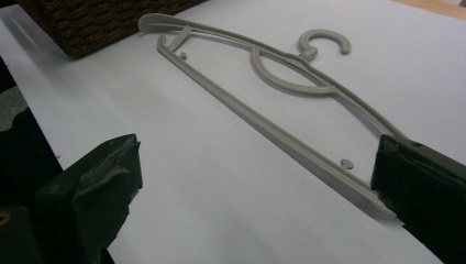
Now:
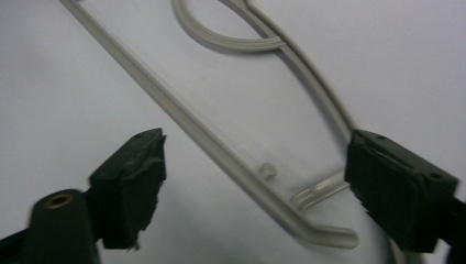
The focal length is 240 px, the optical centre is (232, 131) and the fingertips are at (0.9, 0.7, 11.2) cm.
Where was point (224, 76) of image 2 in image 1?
[297, 108]
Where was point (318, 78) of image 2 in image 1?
[368, 109]
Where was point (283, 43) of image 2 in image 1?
[337, 89]
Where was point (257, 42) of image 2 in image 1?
[319, 87]
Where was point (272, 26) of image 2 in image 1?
[327, 79]
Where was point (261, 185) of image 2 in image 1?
[344, 173]
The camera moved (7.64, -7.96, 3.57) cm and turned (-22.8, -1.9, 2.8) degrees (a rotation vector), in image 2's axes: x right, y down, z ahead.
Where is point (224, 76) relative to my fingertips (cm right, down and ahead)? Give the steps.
Match in image 1: (297, 108)
Lens distortion: small
Without the rotation = (297, 108) rotated by (22.8, 1.9, -2.8) degrees = (311, -3)
Parallax in x = 311 - 224 = 87 px
Pixels from centre = 311 - 232 = 79 px
Depth = (focal length * move right - pixels from centre * move ahead) / parallax = (240 * 7.64 - 79 * 3.57) / 87 = (1833.6 - 282.03) / 87 = 1551.57 / 87 = 17.8 cm
Right of the camera = (x - centre x) * depth / focal length = (224 - 232) * 17.8 / 240 = -0.6 cm
Down from the camera = (y - centre y) * depth / focal length = (76 - 131) * 17.8 / 240 = -4.1 cm
Offset = (right, down, depth) - fingertips = (-0.6, -4.1, 17.8) - (0.9, 0.7, 11.2) = (-1.5, -4.8, 6.6) cm
Between the fingers? no
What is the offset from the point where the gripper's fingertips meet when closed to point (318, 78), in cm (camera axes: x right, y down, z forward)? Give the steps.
Match in image 1: (368, 109)
Lens distortion: small
Without the rotation = (368, 109) rotated by (22.8, 1.9, -2.8) degrees = (394, -7)
Parallax in y = -7 - 78 = -85 px
Pixels from centre = -7 - 131 = -138 px
Depth = (focal length * move down - pixels from centre * move ahead) / parallax = (240 * (-7.96) - (-138) * 3.57) / (-85) = (-1910.4 - (-492.66)) / (-85) = -1417.74 / (-85) = 16.7 cm
Right of the camera = (x - centre x) * depth / focal length = (318 - 232) * 16.7 / 240 = 6.0 cm
Down from the camera = (y - centre y) * depth / focal length = (78 - 131) * 16.7 / 240 = -3.7 cm
Offset = (right, down, depth) - fingertips = (6.0, -3.7, 16.7) - (0.9, 0.7, 11.2) = (5.1, -4.4, 5.5) cm
Between the fingers? no
